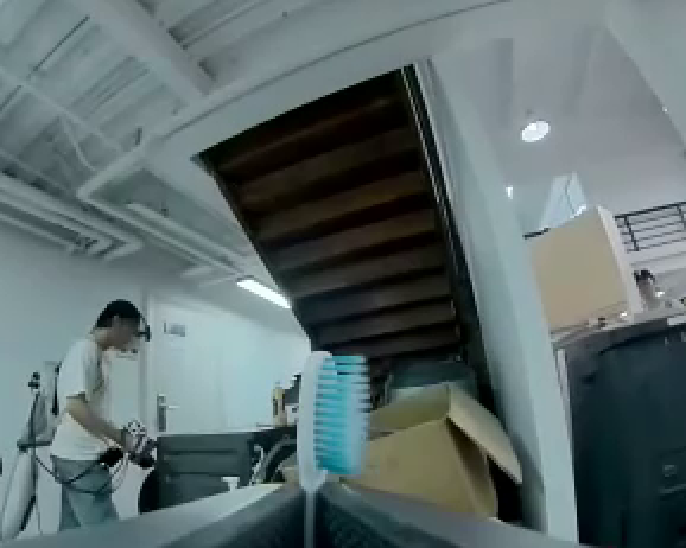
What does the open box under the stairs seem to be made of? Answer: It seems to be made of cardboard.
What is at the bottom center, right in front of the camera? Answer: It is a toothbrush held upright, with its bristles facing right.
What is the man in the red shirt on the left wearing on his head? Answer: His shirt is white; he wears a dark cap.
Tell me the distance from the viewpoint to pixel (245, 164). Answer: The camera is separated from pixel (245, 164) by 218 cm.
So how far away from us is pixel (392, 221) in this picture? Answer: Measured from the camera, pixel (392, 221) is 240 cm away.
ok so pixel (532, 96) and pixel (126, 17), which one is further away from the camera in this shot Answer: Comparing pixel (532, 96) with pixel (126, 17), the object at greater depth is pixel (532, 96).
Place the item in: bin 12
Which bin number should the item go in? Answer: The item should go in bin 12.
